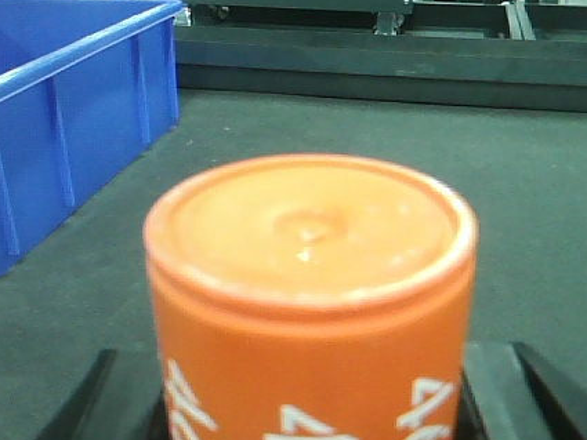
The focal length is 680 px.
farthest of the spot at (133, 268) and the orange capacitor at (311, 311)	the spot at (133, 268)
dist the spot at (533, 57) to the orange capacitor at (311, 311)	101.0 cm
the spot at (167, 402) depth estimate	9.2 cm
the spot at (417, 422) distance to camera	8.4 cm
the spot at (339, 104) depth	105.6 cm
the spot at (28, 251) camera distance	65.6 cm
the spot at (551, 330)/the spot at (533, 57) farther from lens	the spot at (533, 57)
